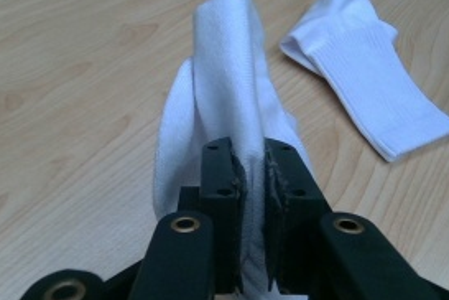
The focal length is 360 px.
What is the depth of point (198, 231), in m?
0.07
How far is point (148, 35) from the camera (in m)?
0.28
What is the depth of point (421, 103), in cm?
26.4
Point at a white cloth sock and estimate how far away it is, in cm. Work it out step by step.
Pixel: (339, 40)
Opposite edges: (311, 9), (435, 139)
Apparent size = sqrt((435 - 311)^2 + (139 - 9)^2) = 180 px
Real size ≈ 13.7 cm
Distance = focal length * real size / apparent size = 360 * 13.7 / 180 = 27.4 cm
